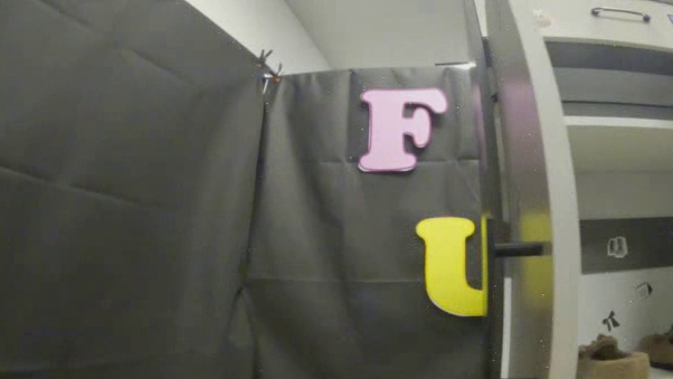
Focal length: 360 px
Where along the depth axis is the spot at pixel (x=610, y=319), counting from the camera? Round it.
21in
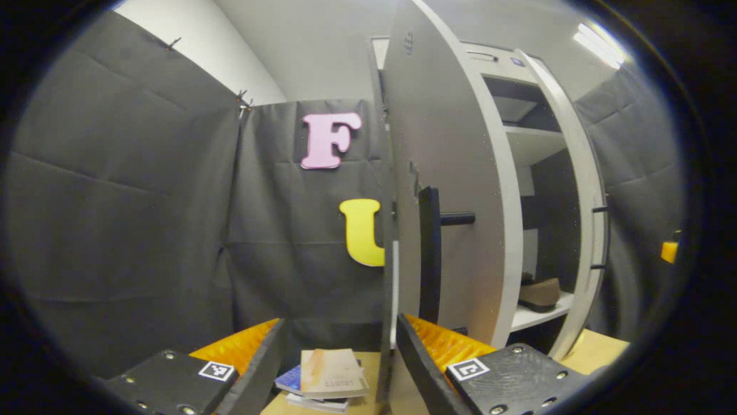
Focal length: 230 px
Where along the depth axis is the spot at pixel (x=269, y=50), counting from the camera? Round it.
60in
